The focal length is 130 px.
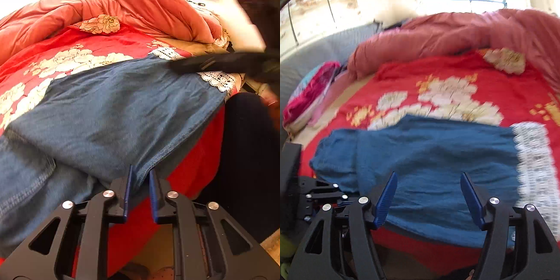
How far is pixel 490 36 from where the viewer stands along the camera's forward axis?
34.8 cm

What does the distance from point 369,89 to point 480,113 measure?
1.613ft

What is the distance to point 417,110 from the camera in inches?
13.13

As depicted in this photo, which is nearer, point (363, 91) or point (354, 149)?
point (354, 149)

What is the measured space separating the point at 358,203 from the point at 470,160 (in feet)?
0.530

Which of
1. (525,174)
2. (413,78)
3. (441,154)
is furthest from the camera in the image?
(413,78)

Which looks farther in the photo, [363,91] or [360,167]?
[363,91]

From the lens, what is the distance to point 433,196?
6.38 inches

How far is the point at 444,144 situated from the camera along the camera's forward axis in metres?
0.206

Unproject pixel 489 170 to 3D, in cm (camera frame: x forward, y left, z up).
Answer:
(16.4, -9.8, -4.3)

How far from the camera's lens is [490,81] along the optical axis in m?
0.347

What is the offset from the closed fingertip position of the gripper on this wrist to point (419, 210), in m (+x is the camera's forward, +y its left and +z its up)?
(0.024, 0.012, -0.053)

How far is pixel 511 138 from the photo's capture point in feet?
0.601

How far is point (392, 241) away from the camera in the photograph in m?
0.147

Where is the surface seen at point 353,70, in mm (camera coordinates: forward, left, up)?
(790, 495, 513)

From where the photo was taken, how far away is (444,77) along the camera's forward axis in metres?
0.430

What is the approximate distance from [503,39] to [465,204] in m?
0.579

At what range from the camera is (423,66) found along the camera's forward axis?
515 millimetres

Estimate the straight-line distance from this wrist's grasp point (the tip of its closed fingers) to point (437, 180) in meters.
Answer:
0.055

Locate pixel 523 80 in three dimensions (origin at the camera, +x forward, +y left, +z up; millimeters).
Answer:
(302, -337, 202)

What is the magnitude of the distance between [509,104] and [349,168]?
389 mm

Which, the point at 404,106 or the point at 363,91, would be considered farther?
the point at 363,91

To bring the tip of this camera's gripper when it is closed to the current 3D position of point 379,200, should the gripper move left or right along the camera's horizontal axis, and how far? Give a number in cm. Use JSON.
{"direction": "left", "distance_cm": 3.6}

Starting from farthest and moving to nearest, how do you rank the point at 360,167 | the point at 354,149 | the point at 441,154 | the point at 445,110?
the point at 445,110, the point at 354,149, the point at 360,167, the point at 441,154

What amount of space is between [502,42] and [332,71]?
108.2cm

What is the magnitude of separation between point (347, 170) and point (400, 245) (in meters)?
0.169

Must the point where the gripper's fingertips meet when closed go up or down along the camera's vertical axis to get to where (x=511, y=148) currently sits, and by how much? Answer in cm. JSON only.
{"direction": "up", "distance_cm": 2.6}
